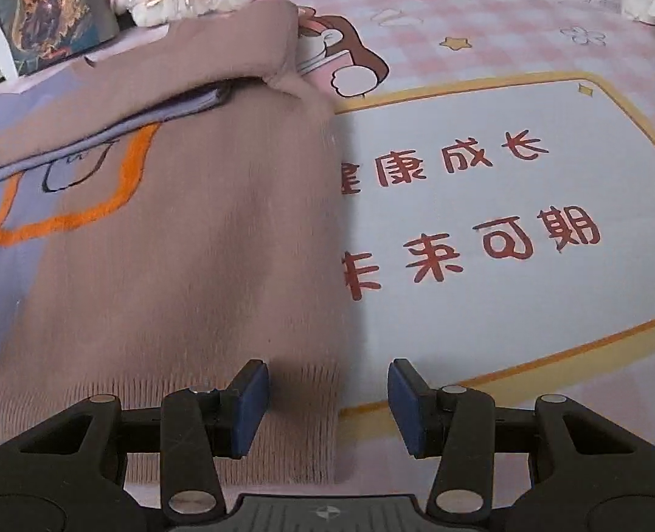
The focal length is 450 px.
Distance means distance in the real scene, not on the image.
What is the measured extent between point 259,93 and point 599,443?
0.941 ft

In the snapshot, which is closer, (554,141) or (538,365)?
(538,365)

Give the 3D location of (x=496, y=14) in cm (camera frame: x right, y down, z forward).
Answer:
(15.3, -22.6, 34.5)

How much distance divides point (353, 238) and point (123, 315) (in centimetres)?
11.2

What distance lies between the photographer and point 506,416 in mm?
88

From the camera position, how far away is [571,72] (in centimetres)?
27.4

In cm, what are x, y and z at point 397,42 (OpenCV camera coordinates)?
(5.6, -17.7, 32.8)

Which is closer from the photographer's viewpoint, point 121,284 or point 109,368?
point 109,368

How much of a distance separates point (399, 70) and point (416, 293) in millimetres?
186

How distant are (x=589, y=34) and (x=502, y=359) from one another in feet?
1.06

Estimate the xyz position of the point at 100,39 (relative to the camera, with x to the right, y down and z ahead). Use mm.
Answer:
(-269, -269, 444)

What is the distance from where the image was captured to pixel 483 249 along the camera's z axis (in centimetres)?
19.4

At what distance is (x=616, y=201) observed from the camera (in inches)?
7.77

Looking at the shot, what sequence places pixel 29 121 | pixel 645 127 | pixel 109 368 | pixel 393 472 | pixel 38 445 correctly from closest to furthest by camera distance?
1. pixel 38 445
2. pixel 393 472
3. pixel 109 368
4. pixel 645 127
5. pixel 29 121

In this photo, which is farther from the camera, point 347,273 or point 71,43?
point 71,43

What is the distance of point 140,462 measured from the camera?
0.14m

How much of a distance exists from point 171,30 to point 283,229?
0.33 metres

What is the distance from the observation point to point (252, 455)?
135 millimetres

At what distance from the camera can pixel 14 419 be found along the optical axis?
0.15 m

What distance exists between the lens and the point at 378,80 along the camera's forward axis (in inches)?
11.54

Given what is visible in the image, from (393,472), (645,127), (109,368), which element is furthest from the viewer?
(645,127)

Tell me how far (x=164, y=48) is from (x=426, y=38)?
23.8 centimetres

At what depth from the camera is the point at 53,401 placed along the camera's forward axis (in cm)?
15.1
